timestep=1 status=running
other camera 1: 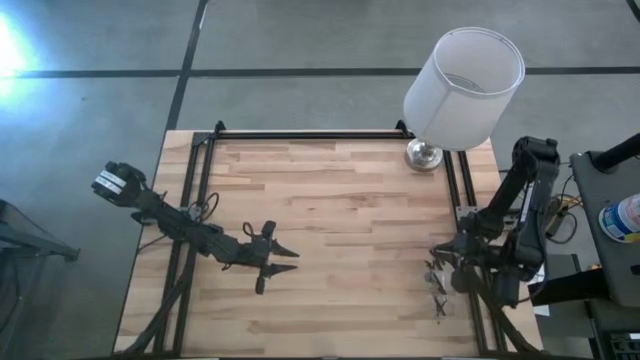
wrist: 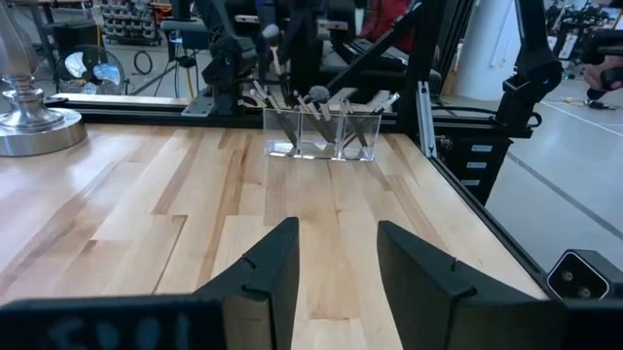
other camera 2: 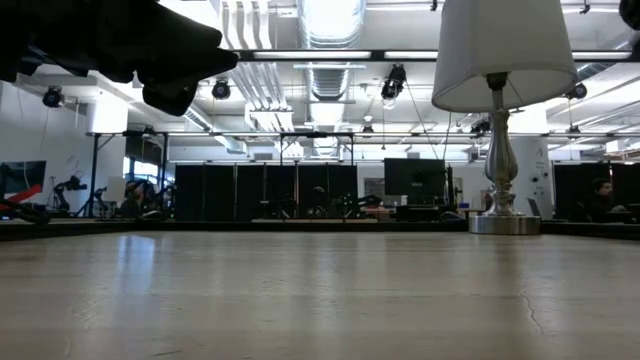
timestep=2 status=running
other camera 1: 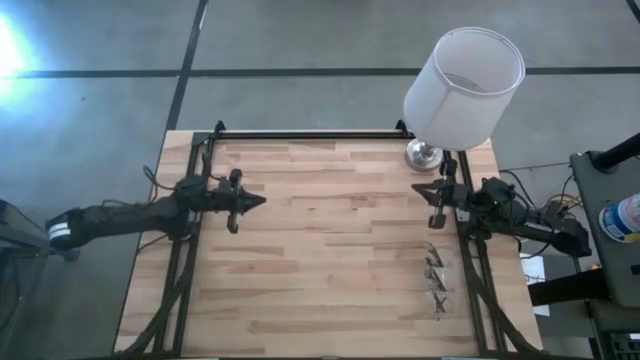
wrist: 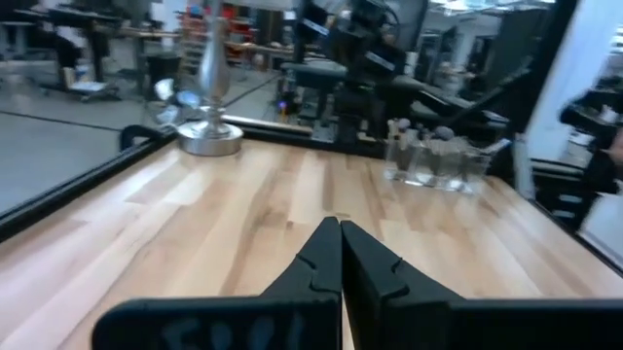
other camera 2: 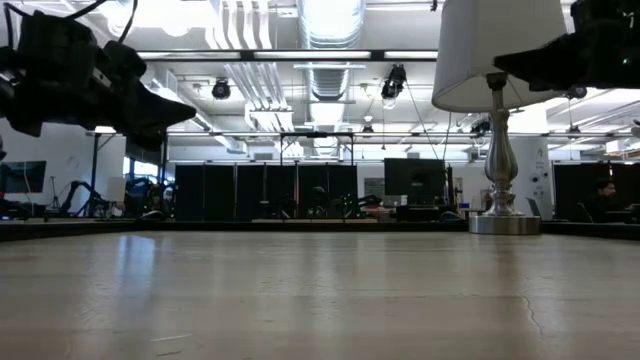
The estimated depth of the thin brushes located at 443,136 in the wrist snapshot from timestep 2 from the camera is 589 mm.
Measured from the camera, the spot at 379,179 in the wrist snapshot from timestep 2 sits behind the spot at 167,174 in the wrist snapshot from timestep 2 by 106 mm.
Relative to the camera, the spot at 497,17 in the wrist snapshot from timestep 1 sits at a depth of 3343 mm.
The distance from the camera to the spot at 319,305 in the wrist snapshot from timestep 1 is 271 mm.
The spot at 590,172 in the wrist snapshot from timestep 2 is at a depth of 740 mm.
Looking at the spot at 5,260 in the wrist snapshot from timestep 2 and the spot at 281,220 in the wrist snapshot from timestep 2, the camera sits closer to the spot at 5,260 in the wrist snapshot from timestep 2.
